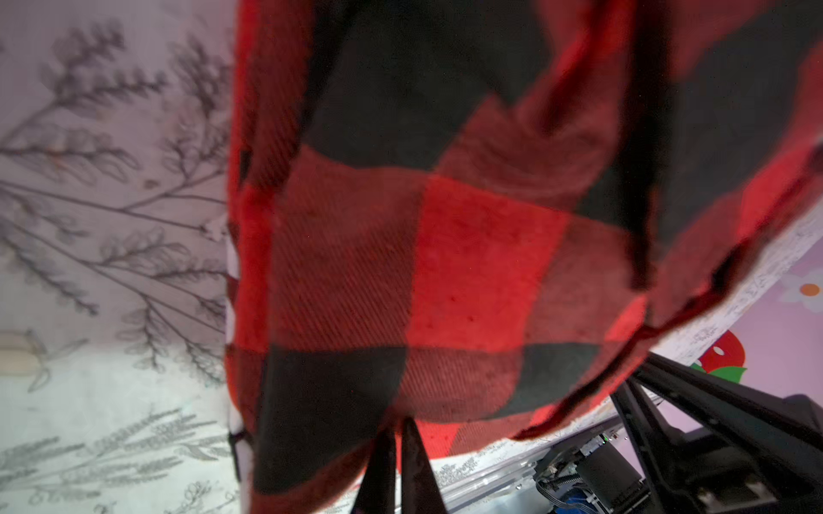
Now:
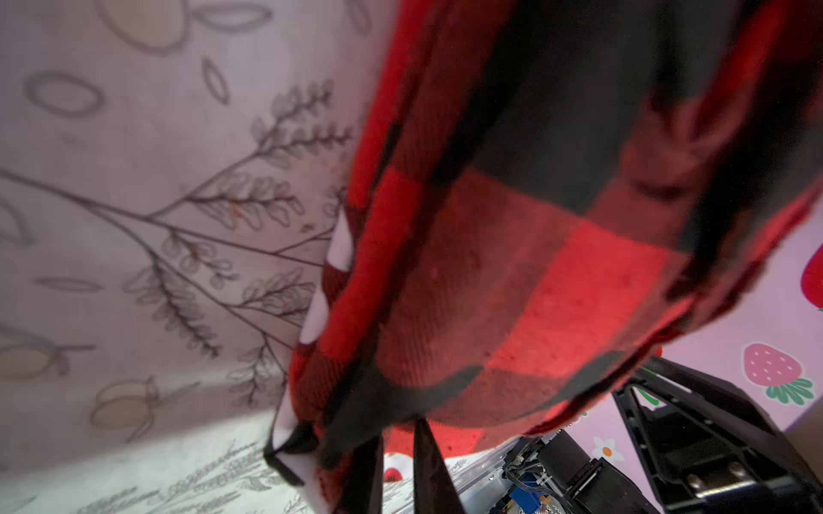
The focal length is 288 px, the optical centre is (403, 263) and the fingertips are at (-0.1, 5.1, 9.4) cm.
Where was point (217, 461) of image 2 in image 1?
[140, 423]
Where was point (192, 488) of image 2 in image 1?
[122, 446]
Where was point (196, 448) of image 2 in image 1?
[111, 406]
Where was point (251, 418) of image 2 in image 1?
[163, 382]
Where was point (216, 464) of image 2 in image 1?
[140, 425]
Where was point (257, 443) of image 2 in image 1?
[181, 410]
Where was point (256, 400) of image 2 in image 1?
[162, 365]
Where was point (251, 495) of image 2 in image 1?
[195, 464]
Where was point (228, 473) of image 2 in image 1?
[158, 437]
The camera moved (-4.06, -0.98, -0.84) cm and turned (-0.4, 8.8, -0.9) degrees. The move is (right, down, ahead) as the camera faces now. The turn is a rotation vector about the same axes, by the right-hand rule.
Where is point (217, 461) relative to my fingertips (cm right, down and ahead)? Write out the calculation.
Same point in image 1: (140, 423)
Lens distortion: small
Without the rotation = (140, 423) rotated by (0.4, -8.8, 0.9) degrees = (43, 443)
Shift in x = 43 - 217 = -174 px
Pixels from centre = 43 - 403 = -360 px
Depth = (focal length * move right - pixels from centre * move ahead) / shift = (288 * (-4.06) - (-360) * (-0.84)) / (-174) = (-1169.28 - 302.4) / (-174) = -1471.68 / (-174) = 8.5 cm
Right of the camera: about -5.5 cm
Down from the camera: about 5.5 cm
From the fingertips = (right, down, depth) - fingertips = (-5.5, 5.5, 8.5) - (-0.1, 5.1, 9.4) = (-5.4, 0.4, -0.9) cm
Would closing now pinch that exact spot? no
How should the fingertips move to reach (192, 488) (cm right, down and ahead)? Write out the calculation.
Same point in image 1: (122, 446)
Lens distortion: small
Without the rotation = (122, 446) rotated by (0.4, -8.8, 0.9) degrees = (18, 472)
Shift in x = 18 - 192 = -174 px
Pixels from centre = 18 - 403 = -385 px
Depth = (focal length * move right - pixels from centre * move ahead) / shift = (288 * (-4.06) - (-385) * (-0.84)) / (-174) = (-1169.28 - 323.4) / (-174) = -1492.68 / (-174) = 8.6 cm
Right of the camera: about -6.3 cm
Down from the camera: about 6.3 cm
From the fingertips = (right, down, depth) - fingertips = (-6.3, 6.3, 8.6) - (-0.1, 5.1, 9.4) = (-6.2, 1.2, -0.8) cm
Would closing now pinch that exact spot? no
